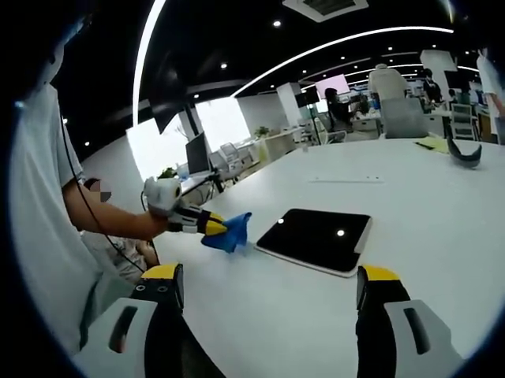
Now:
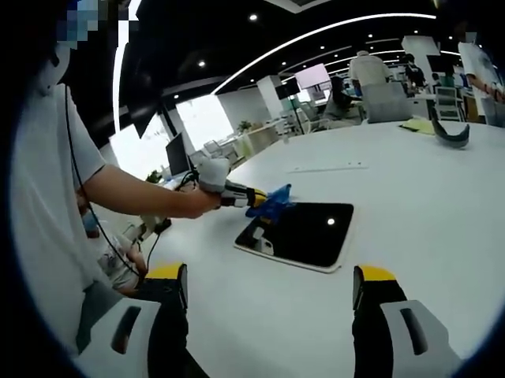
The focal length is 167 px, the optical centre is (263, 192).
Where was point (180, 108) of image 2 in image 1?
[199, 107]
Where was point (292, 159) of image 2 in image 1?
[311, 168]
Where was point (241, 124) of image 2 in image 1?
[259, 129]
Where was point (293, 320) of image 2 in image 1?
[310, 318]
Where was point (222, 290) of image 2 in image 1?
[240, 288]
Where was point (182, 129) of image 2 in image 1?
[202, 129]
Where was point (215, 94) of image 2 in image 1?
[235, 97]
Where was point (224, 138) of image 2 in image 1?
[241, 141]
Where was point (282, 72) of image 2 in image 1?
[302, 79]
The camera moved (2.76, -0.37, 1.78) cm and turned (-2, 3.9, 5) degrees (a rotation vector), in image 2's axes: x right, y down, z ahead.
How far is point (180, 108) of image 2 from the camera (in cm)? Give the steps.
Match in image 1: (199, 107)
Lens distortion: too large to triangulate
Depth ≈ 414.9 cm
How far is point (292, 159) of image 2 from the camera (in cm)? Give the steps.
Match in image 1: (311, 168)
Lens distortion: small
Without the rotation = (311, 168) rotated by (2, -3.9, -5) degrees = (297, 159)
Shift in x = 297 - 292 = 5 px, too small to triangulate
Depth ≈ 72.1 cm
